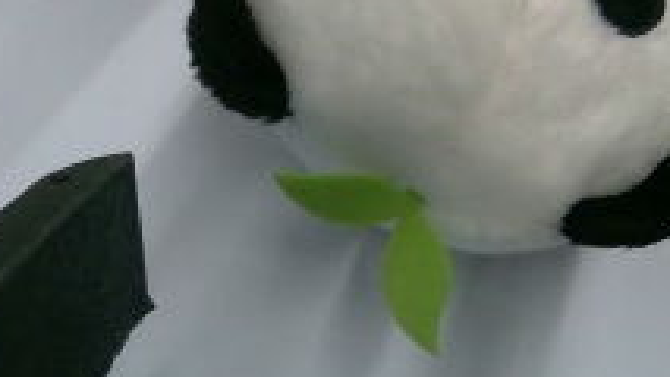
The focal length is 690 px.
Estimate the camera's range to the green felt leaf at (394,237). 6.5 in.
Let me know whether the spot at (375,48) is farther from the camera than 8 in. No.
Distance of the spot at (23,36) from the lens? 10.0 in.
